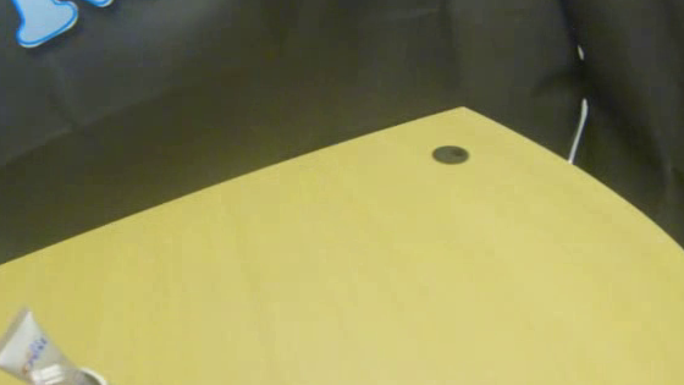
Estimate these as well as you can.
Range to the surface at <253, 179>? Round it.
approximately 64 cm
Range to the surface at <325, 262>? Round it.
approximately 42 cm
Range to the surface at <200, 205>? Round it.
approximately 60 cm
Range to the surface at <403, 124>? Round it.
approximately 73 cm
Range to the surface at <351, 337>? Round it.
approximately 32 cm
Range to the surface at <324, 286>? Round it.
approximately 39 cm
